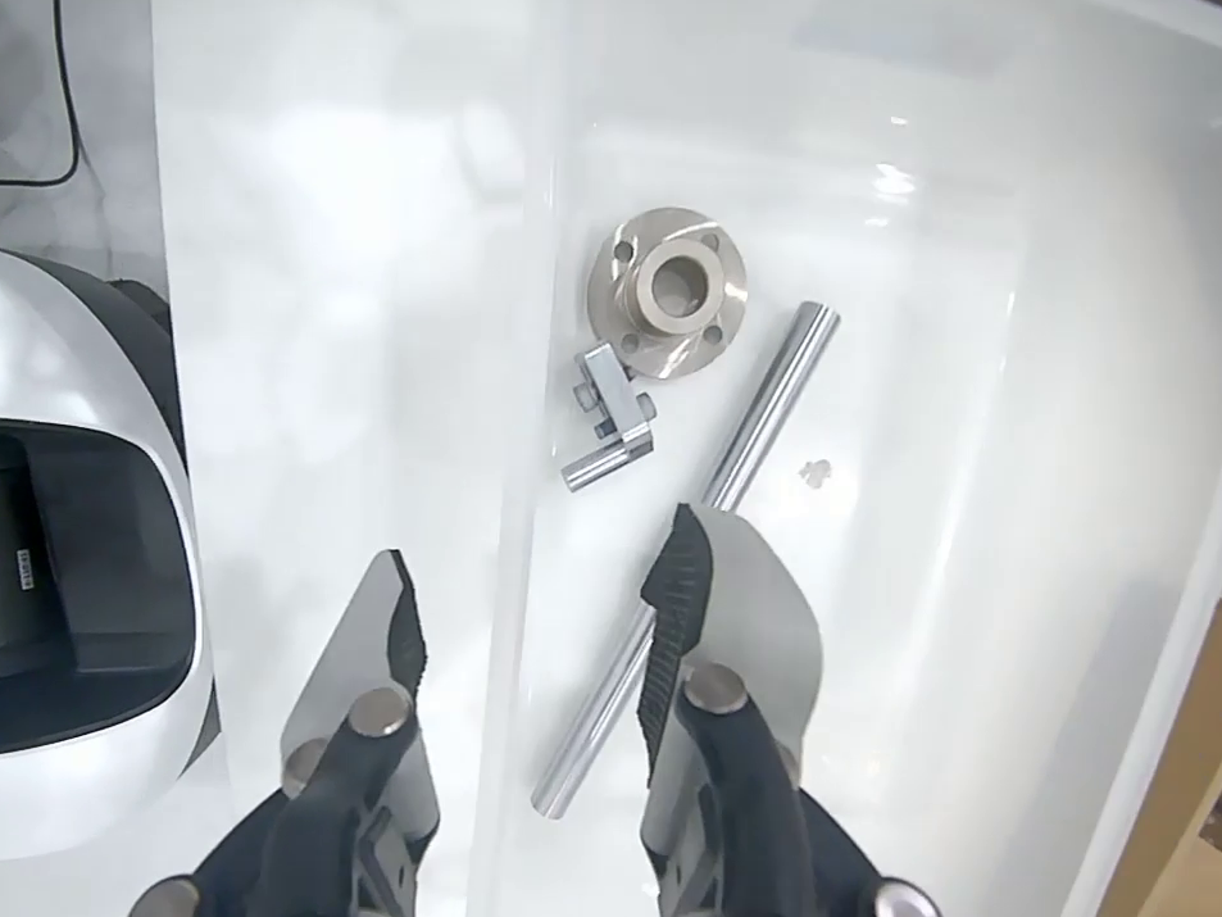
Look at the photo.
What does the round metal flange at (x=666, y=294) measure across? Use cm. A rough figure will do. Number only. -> 5
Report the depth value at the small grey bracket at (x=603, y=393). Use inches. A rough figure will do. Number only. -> 8
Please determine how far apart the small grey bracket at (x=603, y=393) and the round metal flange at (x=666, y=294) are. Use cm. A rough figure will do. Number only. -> 4
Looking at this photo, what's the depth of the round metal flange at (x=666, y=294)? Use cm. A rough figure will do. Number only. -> 21
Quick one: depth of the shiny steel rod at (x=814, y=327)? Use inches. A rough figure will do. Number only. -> 9
